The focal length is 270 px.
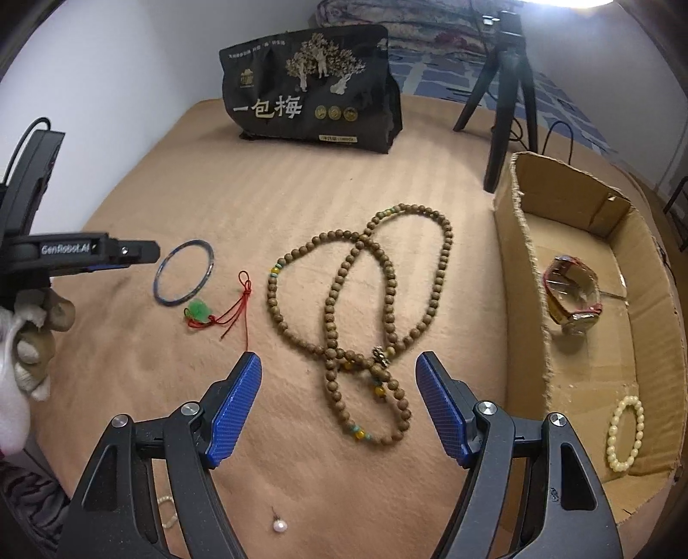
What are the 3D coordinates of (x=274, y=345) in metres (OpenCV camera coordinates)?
(-0.043, 0.039, 0.170)

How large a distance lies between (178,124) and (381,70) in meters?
0.477

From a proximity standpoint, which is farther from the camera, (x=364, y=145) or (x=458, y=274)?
(x=364, y=145)

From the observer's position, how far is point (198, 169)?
304 mm

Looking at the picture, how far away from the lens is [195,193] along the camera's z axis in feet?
0.902

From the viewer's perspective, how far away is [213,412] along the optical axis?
71 mm

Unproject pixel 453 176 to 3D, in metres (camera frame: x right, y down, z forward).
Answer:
(0.118, -0.112, 0.238)

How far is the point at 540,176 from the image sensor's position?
16.4cm

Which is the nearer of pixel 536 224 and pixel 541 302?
pixel 541 302

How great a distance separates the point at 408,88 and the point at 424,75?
156mm

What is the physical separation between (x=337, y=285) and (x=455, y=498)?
16.3cm

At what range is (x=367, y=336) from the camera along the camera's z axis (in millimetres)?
166

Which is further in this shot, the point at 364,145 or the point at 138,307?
the point at 364,145

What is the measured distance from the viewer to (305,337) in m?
0.170

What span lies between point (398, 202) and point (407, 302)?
0.325ft

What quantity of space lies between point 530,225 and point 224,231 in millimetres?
286

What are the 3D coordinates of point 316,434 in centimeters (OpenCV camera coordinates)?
(-1.3, 8.8, 13.8)

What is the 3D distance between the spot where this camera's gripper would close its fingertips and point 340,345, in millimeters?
36

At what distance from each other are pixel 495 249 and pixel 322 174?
180 millimetres

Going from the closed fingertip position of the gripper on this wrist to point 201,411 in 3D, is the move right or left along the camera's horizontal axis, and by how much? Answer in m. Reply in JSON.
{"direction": "left", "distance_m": 0.045}

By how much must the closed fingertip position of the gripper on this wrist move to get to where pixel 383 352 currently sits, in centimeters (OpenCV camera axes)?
(2.6, 0.4, 2.7)

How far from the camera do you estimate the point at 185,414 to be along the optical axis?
0.067 meters

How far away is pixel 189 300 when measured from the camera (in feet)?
0.651

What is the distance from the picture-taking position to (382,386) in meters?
0.147

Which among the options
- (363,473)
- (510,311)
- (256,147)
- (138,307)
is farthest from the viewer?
(256,147)

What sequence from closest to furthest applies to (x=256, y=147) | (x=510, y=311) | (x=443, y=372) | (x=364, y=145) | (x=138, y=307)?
(x=443, y=372)
(x=510, y=311)
(x=138, y=307)
(x=364, y=145)
(x=256, y=147)

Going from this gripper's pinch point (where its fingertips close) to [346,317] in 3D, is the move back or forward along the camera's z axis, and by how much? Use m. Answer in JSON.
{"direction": "forward", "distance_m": 0.045}
